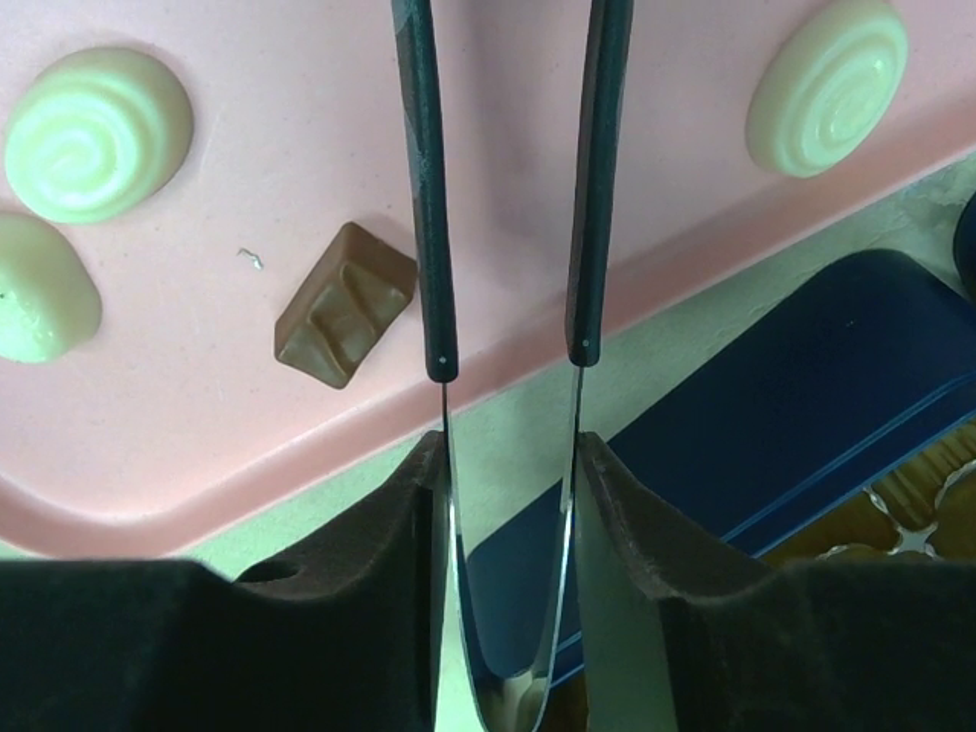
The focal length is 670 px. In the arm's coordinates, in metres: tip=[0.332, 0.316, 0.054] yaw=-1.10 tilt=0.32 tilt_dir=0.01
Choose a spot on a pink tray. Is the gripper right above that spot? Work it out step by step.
Pink tray: pixel (110, 450)
Going straight down, the gripper lands at: (498, 373)
Gap right in the image: about -0.107 m
Gap up in the image: about -0.022 m
Image right, in the arm's axes = (cos(yaw), sin(yaw)) = (cos(-1.10), sin(-1.10)) = (0.454, -0.891)
Image up, in the arm's axes = (-sin(yaw), cos(yaw)) = (0.891, 0.454)
Move = gap right * image right + gap up * image up = -0.107 * (0.454, -0.891) + (-0.022) * (0.891, 0.454) = (-0.068, 0.085) m
Goal = tip + move = (0.332, 0.316) + (-0.068, 0.085) = (0.264, 0.401) m
Length of the move = sqrt((-0.068)^2 + 0.085^2) = 0.109 m
Lined up (within 0.02 m)? 0.109 >= 0.02, so no
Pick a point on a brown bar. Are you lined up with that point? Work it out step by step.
Brown bar: pixel (353, 296)
Going straight down, the gripper lands at: (498, 373)
Gap right in the image: about -0.032 m
Gap up in the image: about 0.029 m
Image right, in the arm's axes = (cos(yaw), sin(yaw)) = (cos(-1.10), sin(-1.10)) = (0.454, -0.891)
Image up, in the arm's axes = (-sin(yaw), cos(yaw)) = (0.891, 0.454)
Move = gap right * image right + gap up * image up = -0.032 * (0.454, -0.891) + 0.029 * (0.891, 0.454) = (0.011, 0.042) m
Goal = tip + move = (0.332, 0.316) + (0.011, 0.042) = (0.343, 0.358) m
Length of the move = sqrt(0.011^2 + 0.042^2) = 0.043 m
Lined up (within 0.02 m)? 0.043 >= 0.02, so no
